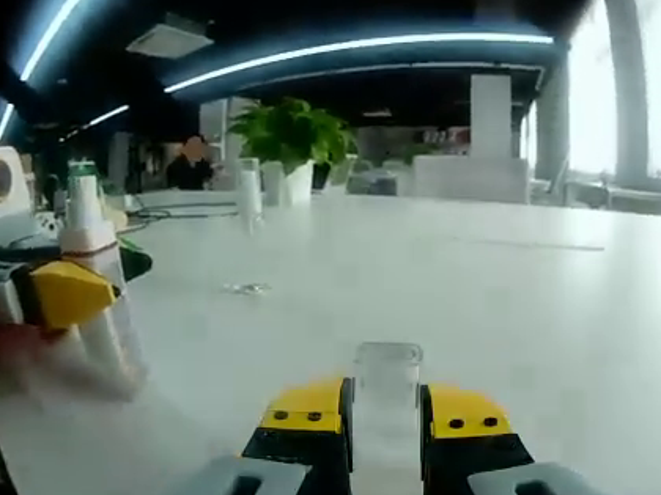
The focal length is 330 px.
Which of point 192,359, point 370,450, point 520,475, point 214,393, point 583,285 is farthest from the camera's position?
point 583,285

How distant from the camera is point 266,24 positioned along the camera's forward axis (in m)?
3.20

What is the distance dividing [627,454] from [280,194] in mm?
943

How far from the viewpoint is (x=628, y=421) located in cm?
9.8

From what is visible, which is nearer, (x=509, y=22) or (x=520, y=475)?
(x=520, y=475)

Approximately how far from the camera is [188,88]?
15.277ft

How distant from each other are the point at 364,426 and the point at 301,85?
5.42 metres

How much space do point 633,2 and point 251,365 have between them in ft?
9.42

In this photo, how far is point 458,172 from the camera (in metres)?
1.18

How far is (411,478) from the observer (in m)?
0.11

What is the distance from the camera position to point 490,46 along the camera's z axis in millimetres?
3397

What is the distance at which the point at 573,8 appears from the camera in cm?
215.5

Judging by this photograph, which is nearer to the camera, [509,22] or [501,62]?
[509,22]

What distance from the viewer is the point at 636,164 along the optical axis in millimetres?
1478

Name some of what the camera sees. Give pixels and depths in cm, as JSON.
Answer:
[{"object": "white table", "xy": [543, 293], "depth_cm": 27.4}]

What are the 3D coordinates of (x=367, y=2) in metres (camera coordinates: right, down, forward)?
(0.254, -2.506, 2.749)

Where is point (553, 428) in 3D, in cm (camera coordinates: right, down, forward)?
(9.9, 9.0, 11.5)

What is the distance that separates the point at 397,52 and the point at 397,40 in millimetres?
498
